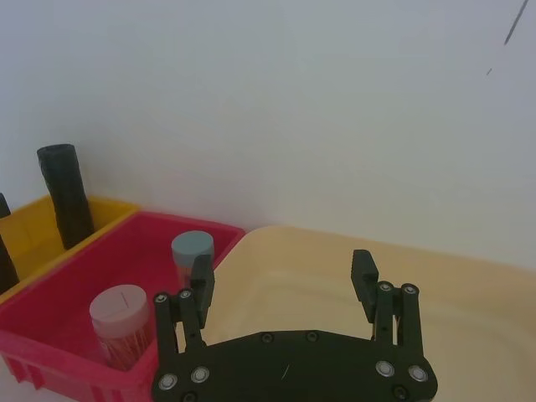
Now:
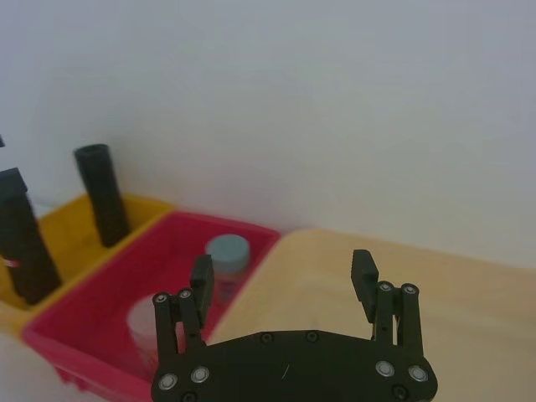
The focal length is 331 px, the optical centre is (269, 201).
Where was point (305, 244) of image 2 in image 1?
[267, 240]
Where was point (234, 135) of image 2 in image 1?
[199, 135]
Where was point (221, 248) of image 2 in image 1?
[185, 245]
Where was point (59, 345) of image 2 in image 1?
[16, 336]
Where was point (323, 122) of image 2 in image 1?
[283, 123]
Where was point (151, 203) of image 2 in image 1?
[116, 204]
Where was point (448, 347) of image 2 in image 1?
hidden
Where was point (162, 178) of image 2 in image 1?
[128, 179]
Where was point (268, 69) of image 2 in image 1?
[231, 72]
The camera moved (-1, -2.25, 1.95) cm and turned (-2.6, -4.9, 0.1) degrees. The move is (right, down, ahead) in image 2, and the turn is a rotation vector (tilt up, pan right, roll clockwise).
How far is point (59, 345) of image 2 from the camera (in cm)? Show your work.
In image 1: (16, 336)
Lens distortion: small
Corrected for the turn = (16, 336) rotated by (2.6, 4.9, -0.1) degrees = (62, 312)
Parallax in y = 312 − 345 = -33 px
Pixels from centre = 312 − 201 = 111 px
Depth = (focal length × move down − pixels from centre × move ahead) / parallax = (331 × (-2.25) − 111 × 1.95) / (-33) = (-744.75 − 216.45) / (-33) = -961.2 / (-33) = 29.1 cm
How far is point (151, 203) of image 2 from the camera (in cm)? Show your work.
In image 1: (116, 204)
Lens distortion: small
Corrected for the turn = (116, 204) rotated by (2.6, 4.9, -0.1) degrees = (149, 189)
Parallax in y = 189 − 203 = -14 px
Pixels from centre = 189 − 201 = -12 px
Depth = (focal length × move down − pixels from centre × move ahead) / parallax = (331 × (-2.25) − (-12) × 1.95) / (-14) = (-744.75 − (-23.4)) / (-14) = -721.35 / (-14) = 51.5 cm
